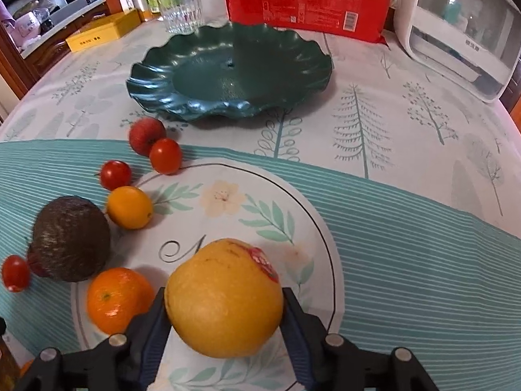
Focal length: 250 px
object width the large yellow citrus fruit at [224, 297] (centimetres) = 4.8
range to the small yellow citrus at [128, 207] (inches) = 6.4
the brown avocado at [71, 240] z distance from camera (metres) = 0.130
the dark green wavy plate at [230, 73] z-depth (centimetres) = 24.3
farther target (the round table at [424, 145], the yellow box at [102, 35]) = yellow box
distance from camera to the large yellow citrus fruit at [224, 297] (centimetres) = 8.5
